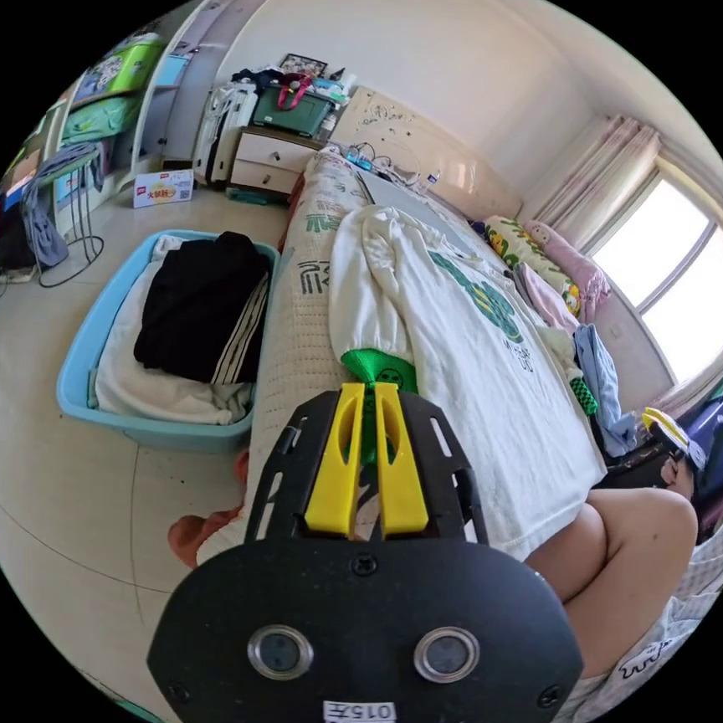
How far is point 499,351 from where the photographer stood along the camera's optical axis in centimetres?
33.5

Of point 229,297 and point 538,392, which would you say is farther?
point 229,297

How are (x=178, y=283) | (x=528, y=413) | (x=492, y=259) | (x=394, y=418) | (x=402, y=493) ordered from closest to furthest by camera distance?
(x=402, y=493), (x=394, y=418), (x=528, y=413), (x=178, y=283), (x=492, y=259)

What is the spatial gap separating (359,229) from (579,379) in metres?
0.609

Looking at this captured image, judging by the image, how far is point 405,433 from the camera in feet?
0.286

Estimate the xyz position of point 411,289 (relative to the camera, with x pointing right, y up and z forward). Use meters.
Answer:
(0.065, 0.096, 0.300)

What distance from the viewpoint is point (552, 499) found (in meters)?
0.178

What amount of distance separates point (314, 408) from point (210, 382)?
374 millimetres

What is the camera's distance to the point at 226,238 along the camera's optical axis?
1.656 ft

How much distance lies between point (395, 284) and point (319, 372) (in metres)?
0.153

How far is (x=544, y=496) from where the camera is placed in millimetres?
176

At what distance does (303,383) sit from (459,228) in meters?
1.499

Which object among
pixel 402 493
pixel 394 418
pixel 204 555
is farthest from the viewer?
pixel 204 555

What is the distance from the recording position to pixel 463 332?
0.303 meters

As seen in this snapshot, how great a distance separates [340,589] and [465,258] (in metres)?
0.731

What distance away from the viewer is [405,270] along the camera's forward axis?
1.086ft

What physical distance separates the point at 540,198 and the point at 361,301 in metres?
2.758

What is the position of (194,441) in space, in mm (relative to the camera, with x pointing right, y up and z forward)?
(-283, -128, 324)

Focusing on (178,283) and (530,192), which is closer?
(178,283)

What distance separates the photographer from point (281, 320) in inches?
9.48

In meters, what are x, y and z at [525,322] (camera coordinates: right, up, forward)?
(0.448, 0.114, 0.547)

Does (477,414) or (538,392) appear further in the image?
(538,392)

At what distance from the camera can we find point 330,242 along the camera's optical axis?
33.7 cm
